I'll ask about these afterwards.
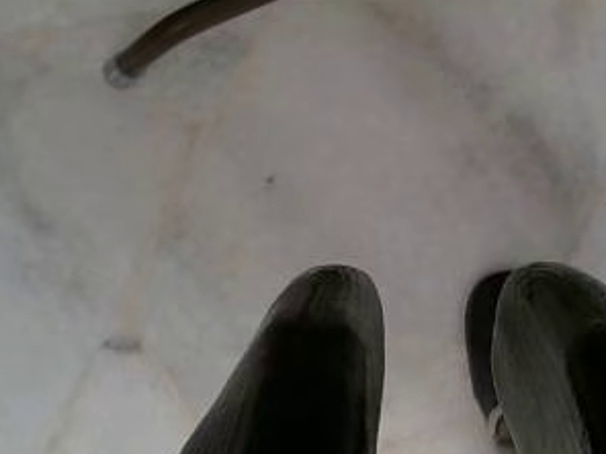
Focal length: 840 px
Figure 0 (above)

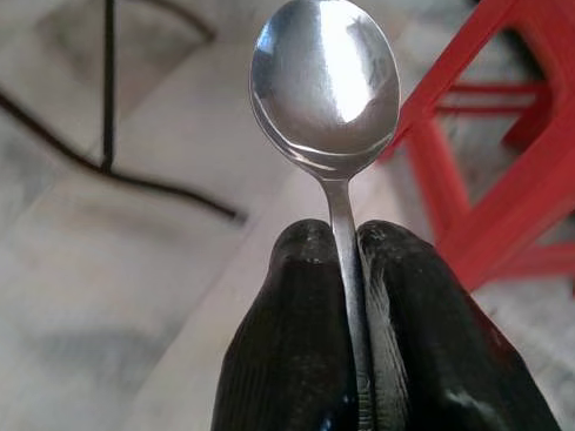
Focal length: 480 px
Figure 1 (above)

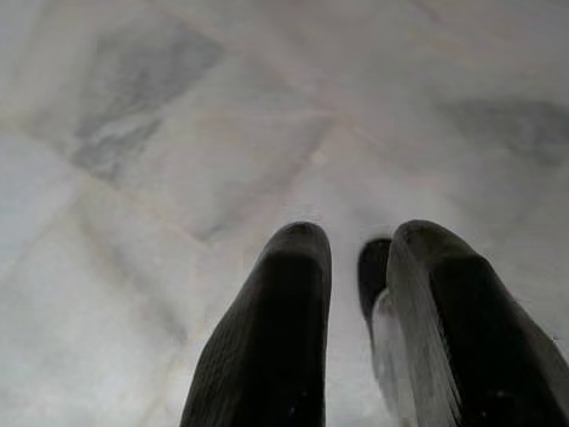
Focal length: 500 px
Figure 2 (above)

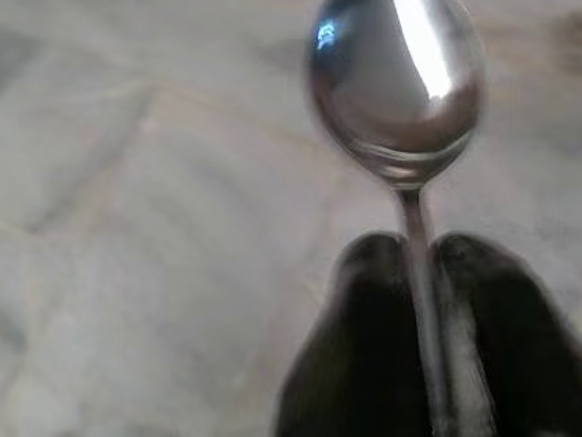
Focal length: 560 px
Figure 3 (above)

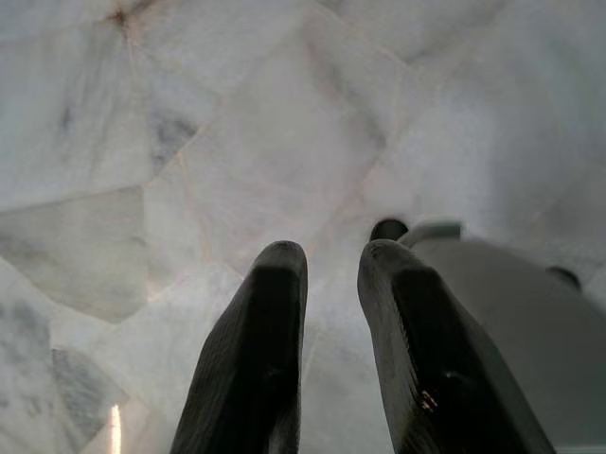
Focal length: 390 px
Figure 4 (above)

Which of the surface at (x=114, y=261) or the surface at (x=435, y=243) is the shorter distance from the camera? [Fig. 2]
The surface at (x=435, y=243) is the nearer one.
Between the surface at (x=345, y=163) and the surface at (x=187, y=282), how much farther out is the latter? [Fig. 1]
Looks like 63 cm.
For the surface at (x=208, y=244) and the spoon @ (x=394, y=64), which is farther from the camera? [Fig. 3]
I'd go with the surface at (x=208, y=244).
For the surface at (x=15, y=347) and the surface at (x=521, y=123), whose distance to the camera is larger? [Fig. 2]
The surface at (x=15, y=347) is deeper.
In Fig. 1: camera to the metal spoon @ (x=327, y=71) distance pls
It's 12 cm away.
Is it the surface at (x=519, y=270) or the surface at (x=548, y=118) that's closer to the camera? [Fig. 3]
It's the surface at (x=519, y=270).
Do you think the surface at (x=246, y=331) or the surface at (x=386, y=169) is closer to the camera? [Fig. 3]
The surface at (x=386, y=169) is closer.
